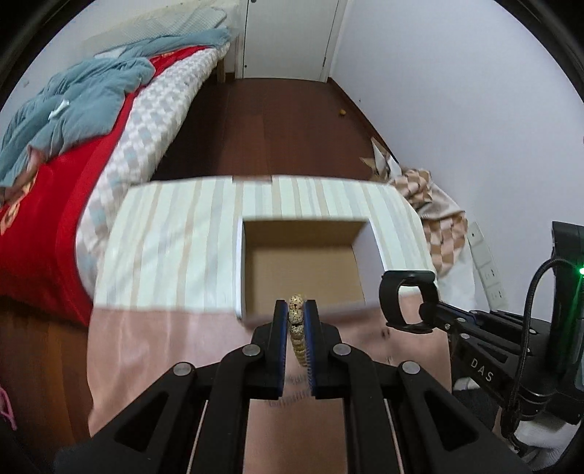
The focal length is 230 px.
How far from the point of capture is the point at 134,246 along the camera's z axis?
0.952 ft

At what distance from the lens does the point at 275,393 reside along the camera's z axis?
2.43 inches

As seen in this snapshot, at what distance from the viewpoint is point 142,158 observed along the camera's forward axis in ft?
1.296

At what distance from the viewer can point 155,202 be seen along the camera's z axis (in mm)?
338

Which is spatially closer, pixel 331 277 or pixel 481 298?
pixel 331 277

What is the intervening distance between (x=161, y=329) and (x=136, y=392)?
102 mm

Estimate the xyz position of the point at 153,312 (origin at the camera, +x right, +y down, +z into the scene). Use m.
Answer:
(-0.192, 0.089, 0.251)

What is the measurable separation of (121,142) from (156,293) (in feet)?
1.334

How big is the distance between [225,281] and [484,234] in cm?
87.6

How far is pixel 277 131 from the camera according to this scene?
1.216 meters

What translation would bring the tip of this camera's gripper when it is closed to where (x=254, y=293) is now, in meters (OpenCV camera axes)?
(-0.052, 0.026, 0.157)

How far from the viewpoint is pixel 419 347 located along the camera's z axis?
0.280 metres

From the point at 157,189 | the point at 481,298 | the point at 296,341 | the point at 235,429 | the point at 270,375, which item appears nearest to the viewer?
the point at 235,429

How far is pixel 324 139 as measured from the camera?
1238 mm

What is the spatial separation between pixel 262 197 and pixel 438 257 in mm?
632

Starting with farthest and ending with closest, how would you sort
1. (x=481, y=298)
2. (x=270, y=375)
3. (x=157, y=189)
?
1. (x=481, y=298)
2. (x=157, y=189)
3. (x=270, y=375)

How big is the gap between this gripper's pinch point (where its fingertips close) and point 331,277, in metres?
0.195

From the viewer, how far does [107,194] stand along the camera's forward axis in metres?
0.305

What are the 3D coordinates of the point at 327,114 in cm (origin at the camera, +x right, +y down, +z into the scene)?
(24.9, -98.5, 143.2)

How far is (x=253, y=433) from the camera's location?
0.199 m

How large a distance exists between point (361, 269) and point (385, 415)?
0.920 feet

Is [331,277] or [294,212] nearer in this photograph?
[331,277]

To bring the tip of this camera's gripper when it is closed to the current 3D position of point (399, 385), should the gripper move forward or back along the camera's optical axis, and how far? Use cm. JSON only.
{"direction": "back", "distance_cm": 7.3}

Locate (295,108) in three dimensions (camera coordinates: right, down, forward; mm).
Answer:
(6, -1017, 1411)

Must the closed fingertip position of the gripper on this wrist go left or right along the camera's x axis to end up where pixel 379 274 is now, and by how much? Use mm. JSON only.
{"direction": "right", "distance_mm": 108}

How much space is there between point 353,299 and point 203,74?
1.143 meters

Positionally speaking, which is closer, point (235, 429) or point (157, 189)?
point (235, 429)
